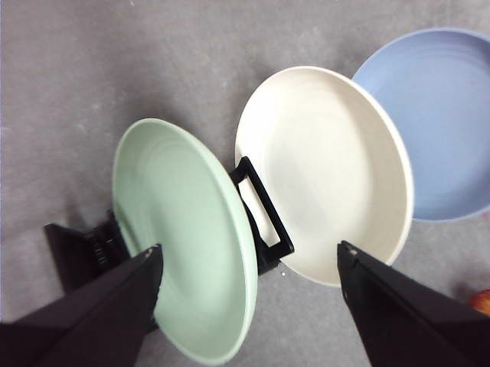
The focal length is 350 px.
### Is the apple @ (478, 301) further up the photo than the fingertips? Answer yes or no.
No.

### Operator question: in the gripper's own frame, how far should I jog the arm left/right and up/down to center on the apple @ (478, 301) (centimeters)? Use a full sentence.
Aligning the claw with the apple @ (478, 301) in the gripper's own frame takes 26.3 cm right and 19.7 cm down.

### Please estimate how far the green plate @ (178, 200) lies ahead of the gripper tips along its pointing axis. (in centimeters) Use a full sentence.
The forward offset of the green plate @ (178, 200) from the gripper's fingertips along the tool axis is 16.7 cm.

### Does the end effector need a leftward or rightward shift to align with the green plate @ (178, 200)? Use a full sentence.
The green plate @ (178, 200) lies to the gripper's left.

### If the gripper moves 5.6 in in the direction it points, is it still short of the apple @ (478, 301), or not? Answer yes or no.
yes

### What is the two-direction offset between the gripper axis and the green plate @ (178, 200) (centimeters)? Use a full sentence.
The sideways and vertical offset from the gripper's axis to the green plate @ (178, 200) is 6.4 cm left and 5.0 cm down.

